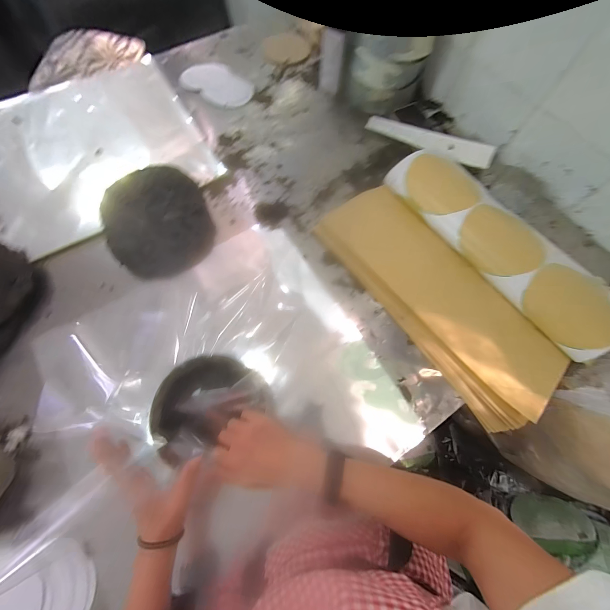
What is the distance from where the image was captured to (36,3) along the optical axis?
1.06m

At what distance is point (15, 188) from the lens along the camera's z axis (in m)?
0.60

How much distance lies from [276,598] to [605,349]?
58.5 cm

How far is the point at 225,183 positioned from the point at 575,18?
686 mm

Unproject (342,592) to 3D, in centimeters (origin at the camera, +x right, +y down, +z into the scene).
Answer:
(2.9, 22.4, 21.6)

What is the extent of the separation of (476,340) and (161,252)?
589 mm

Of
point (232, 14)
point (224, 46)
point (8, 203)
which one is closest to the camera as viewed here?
point (8, 203)

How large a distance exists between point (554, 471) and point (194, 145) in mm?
1079

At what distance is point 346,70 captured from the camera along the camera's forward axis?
2.284 ft

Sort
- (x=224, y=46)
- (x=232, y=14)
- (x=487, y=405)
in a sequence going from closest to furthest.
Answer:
1. (x=487, y=405)
2. (x=224, y=46)
3. (x=232, y=14)

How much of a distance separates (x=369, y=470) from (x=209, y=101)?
2.872 ft

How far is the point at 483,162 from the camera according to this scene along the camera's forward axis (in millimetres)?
654

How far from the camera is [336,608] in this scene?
20.8 cm

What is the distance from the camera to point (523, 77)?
0.57 meters

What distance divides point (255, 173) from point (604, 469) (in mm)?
903

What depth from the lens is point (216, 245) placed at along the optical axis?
0.56 meters

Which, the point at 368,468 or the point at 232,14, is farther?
the point at 232,14

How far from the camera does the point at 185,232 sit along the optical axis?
555 mm

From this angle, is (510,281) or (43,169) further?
(43,169)

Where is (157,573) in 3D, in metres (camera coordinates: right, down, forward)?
(-0.163, 0.296, 0.307)

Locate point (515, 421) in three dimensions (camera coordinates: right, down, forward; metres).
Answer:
(0.330, 0.182, 0.436)

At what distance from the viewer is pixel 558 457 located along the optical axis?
1.895 ft

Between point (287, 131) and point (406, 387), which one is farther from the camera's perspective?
point (287, 131)
